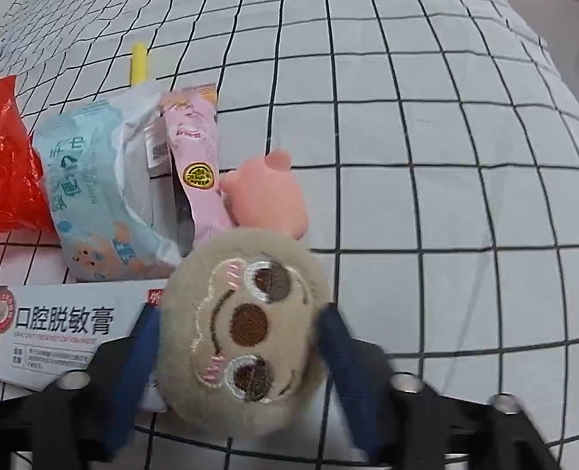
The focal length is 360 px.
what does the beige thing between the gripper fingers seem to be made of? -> soft plush fabric
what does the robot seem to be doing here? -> grasping a soft toy
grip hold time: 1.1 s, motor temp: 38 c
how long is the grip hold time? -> 1.1 s
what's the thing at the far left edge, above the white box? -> it's a shiny red package, only partly in view.
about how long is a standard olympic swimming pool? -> 50 meters
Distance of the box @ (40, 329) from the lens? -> 13.1 centimeters
